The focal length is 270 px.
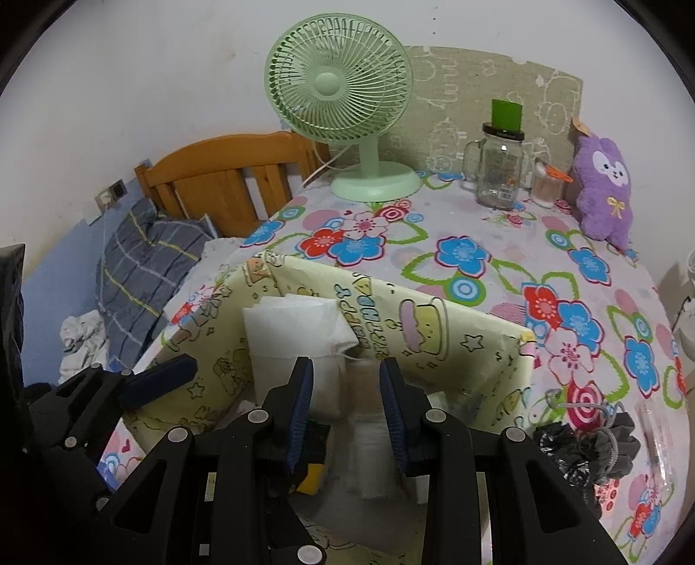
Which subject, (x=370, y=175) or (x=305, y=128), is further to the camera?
(x=370, y=175)

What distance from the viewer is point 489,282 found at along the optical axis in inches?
10.94

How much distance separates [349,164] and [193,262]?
0.550m

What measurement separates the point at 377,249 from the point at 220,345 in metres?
0.234

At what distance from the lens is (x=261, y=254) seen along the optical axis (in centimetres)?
19.4

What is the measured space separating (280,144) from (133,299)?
0.661 meters

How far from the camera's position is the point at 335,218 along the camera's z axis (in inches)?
16.29

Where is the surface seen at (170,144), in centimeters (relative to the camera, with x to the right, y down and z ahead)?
(-65.3, -57.5, 71.8)

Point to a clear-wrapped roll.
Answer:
(369, 434)

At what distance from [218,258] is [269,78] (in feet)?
1.291

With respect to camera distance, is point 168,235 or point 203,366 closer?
point 203,366

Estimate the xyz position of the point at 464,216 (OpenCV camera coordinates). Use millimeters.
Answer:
(188, -128, 380)

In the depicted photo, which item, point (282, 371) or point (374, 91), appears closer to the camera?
point (282, 371)

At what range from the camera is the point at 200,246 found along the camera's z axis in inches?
30.75

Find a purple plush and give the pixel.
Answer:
(603, 191)

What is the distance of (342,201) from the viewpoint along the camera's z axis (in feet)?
1.491

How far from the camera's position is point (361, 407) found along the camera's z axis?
0.583 feet

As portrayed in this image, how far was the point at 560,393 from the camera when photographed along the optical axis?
172 millimetres

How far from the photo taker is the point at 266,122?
1.853 ft
